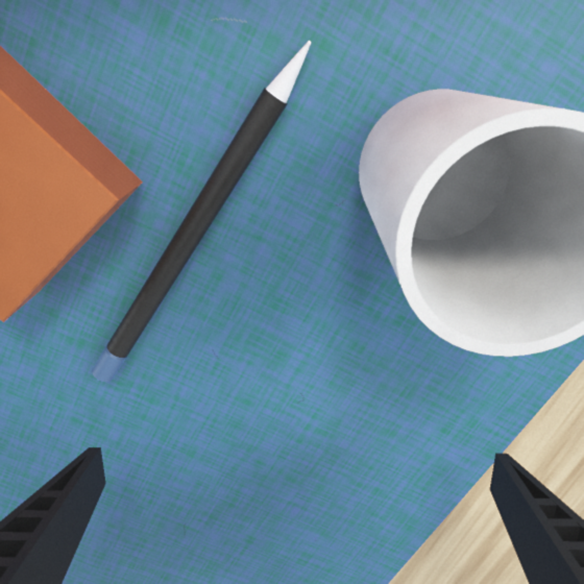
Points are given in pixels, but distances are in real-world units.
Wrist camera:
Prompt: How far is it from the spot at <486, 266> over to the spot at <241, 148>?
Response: About 2.7 inches.

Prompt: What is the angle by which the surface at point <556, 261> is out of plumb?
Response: About 0 degrees.

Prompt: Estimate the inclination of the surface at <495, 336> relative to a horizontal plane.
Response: About 90 degrees.

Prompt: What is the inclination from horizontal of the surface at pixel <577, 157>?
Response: About 90 degrees.

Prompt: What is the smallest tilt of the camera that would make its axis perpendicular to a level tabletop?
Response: About 23 degrees.

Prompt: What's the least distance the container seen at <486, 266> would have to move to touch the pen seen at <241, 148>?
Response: About 0.9 inches.

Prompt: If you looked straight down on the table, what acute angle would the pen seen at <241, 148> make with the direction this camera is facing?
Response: About 31 degrees.

